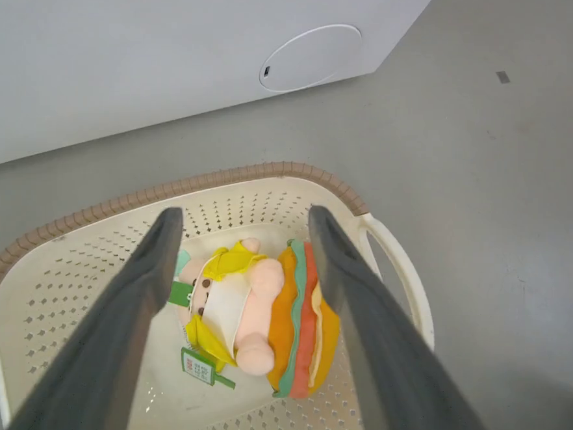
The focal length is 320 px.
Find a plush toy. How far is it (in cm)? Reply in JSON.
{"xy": [236, 279], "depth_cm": 30.1}
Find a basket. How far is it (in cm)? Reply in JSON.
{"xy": [45, 279], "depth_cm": 26.8}
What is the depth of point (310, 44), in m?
0.314
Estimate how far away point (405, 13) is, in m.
0.307
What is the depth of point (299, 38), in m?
0.299
